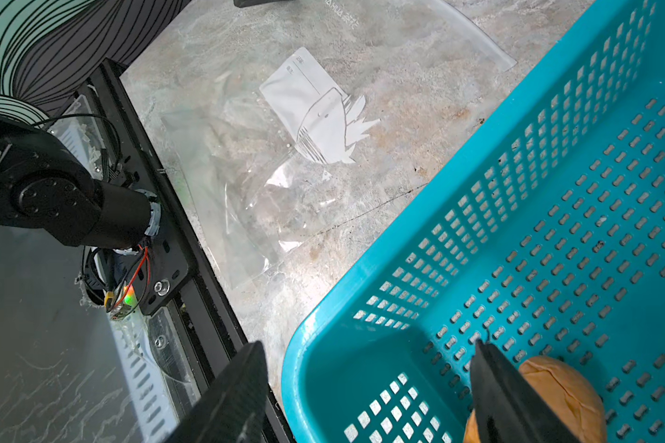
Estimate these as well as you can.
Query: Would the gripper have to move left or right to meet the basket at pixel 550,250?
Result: Right, judging by the image.
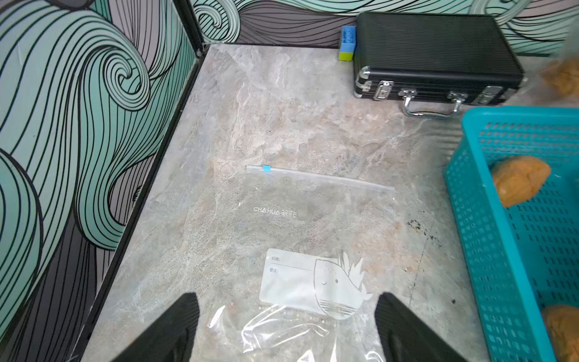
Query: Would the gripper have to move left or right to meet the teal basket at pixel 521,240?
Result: Right, judging by the image.
